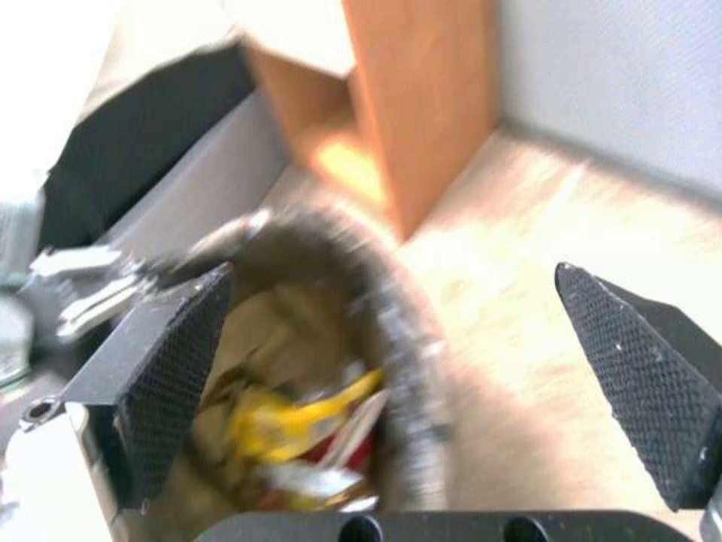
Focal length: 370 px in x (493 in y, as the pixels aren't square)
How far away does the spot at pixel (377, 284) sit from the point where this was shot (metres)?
About 0.315 metres from the camera.

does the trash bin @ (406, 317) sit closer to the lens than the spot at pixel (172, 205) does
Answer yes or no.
Yes

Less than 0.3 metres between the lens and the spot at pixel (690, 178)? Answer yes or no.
No

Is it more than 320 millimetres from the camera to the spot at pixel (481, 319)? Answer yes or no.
Yes

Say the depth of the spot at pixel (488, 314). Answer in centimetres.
Roughly 60.0 centimetres from the viewpoint.

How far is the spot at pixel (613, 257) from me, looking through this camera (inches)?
Estimated at 22.6 inches.

